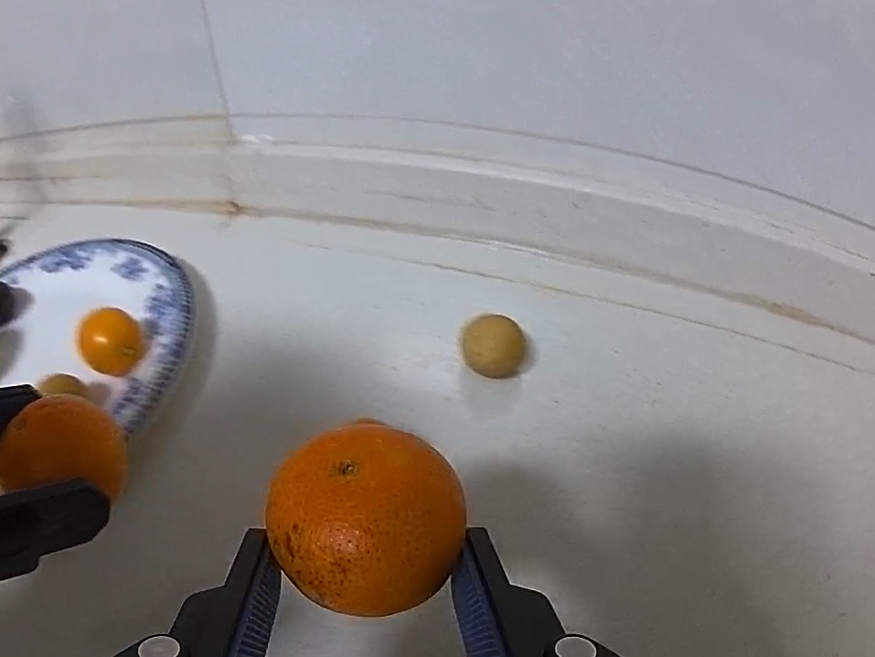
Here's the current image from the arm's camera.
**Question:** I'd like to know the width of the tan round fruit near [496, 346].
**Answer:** 2.7cm

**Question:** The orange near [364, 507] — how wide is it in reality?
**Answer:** 4.0cm

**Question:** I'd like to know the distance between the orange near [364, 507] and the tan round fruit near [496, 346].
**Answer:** 13.7cm

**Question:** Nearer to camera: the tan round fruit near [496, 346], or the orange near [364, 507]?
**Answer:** The orange

